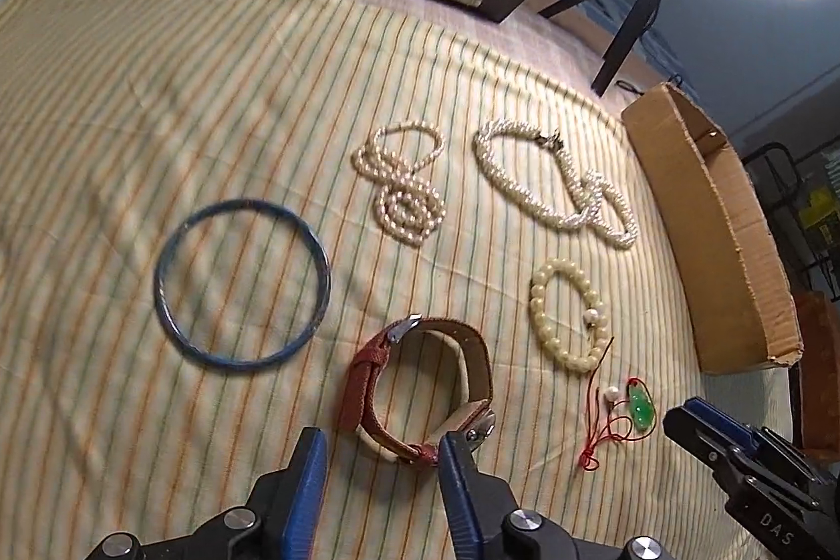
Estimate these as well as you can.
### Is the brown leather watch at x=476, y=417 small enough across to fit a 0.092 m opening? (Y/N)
Y

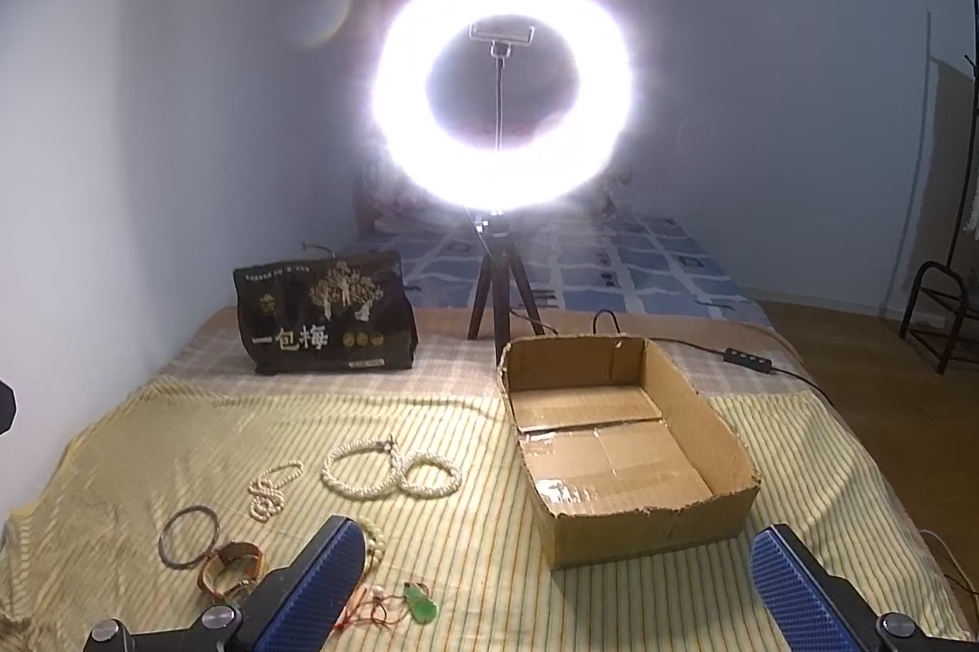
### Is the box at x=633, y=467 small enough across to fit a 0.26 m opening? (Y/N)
Y

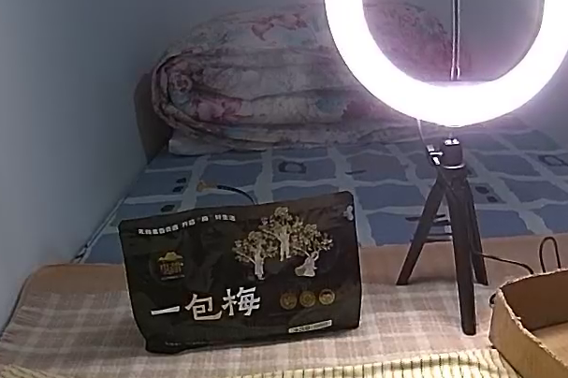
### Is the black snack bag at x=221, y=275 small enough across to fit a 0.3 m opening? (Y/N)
Y

